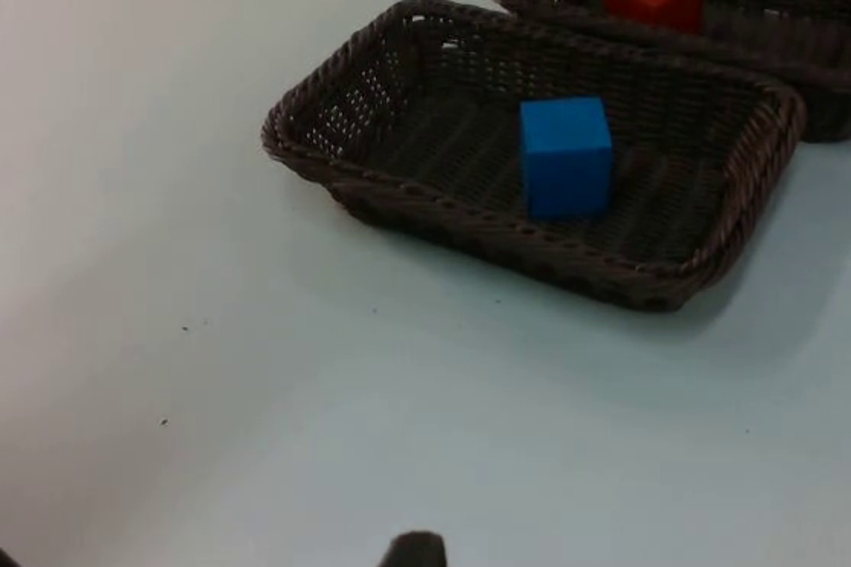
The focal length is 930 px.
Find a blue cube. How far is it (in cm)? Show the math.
Pixel: (569, 158)
Edges: (563, 100), (571, 216)
Size in pixels = √((571 − 563)² + (216 − 100)²) = 116 px
Physical size ≈ 6.9 cm
Distance from the camera = focal length × physical size / size in pixels = 930 × 6.9 / 116 = 55.3 cm
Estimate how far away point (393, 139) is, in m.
0.626
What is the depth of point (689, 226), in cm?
55.6
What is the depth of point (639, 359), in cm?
50.9
